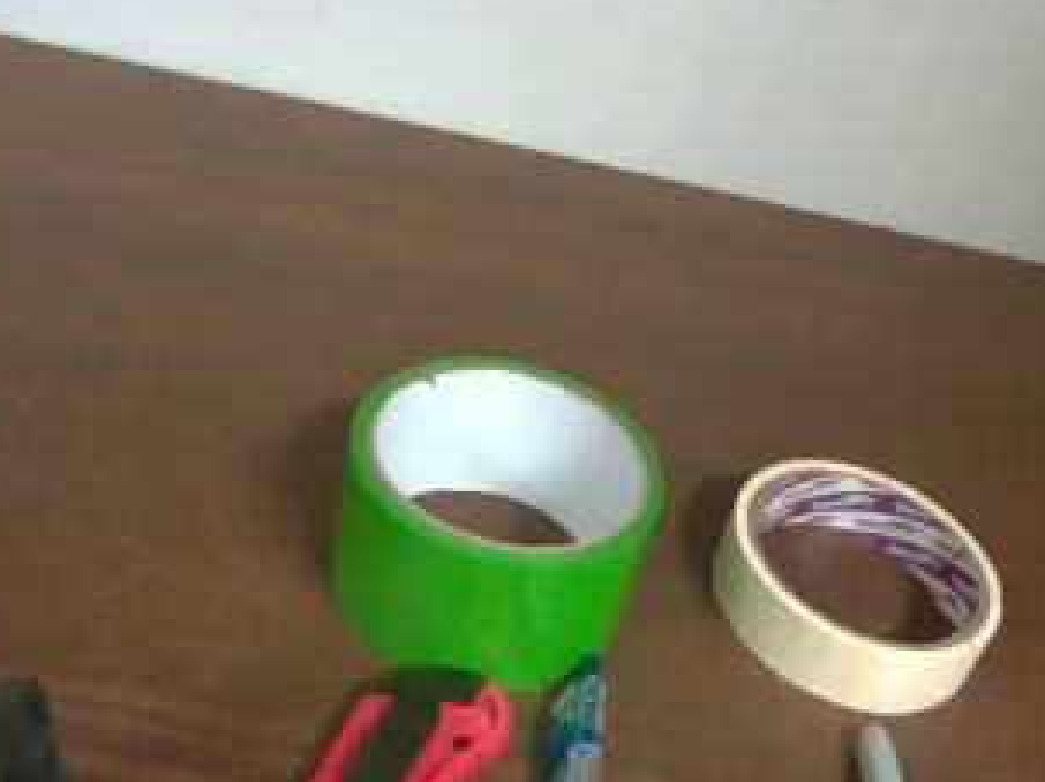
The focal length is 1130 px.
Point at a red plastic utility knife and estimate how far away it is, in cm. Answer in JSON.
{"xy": [423, 738], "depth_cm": 27.8}
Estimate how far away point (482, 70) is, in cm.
60.0
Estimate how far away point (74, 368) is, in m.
0.376
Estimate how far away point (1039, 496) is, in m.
0.464
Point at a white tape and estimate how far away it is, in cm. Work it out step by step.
Position in the image: (884, 676)
Edges: (729, 523), (979, 649)
Span in pixels = sqrt((979 - 729)^2 + (649 - 523)^2) = 280 px
Physical span: about 8.3 cm
Distance from the camera = focal length * physical span / span in pixels = 1130 * 8.3 / 280 = 33.5 cm
